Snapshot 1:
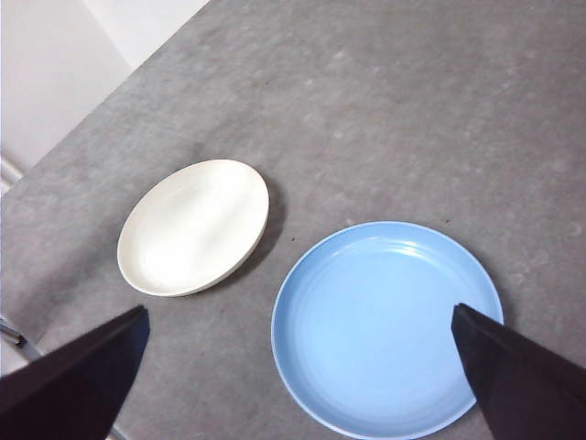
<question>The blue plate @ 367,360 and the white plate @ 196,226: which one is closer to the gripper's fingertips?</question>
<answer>the blue plate</answer>
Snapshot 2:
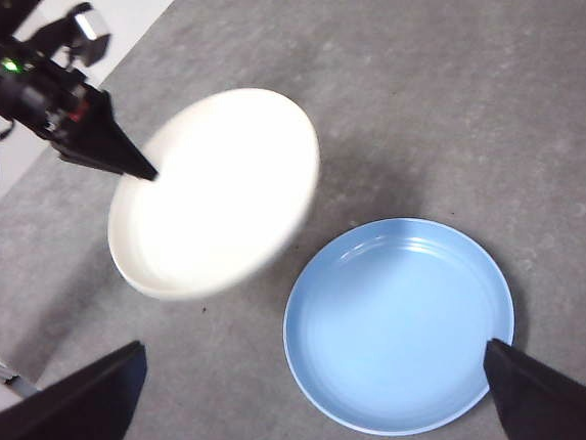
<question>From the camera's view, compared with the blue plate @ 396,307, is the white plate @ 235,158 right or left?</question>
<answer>left</answer>
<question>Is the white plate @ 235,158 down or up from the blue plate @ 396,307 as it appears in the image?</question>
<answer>up</answer>
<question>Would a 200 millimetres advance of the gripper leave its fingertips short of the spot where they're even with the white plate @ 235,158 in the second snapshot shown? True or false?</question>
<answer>true</answer>
